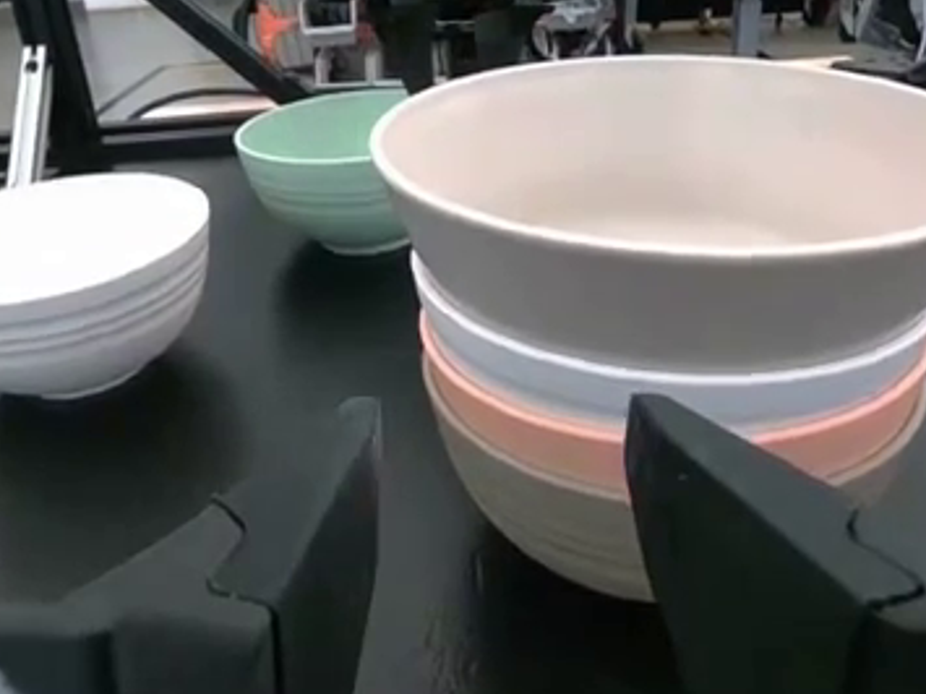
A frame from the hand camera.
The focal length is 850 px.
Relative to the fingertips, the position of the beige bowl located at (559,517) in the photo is lower.
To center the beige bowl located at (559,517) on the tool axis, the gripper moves 1.0 in to the right and 3.0 in down.
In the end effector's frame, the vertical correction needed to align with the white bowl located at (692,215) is 1.2 in down.
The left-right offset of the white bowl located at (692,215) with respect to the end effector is 3.5 in to the right.
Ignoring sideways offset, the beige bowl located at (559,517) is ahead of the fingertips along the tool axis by 3.5 in.
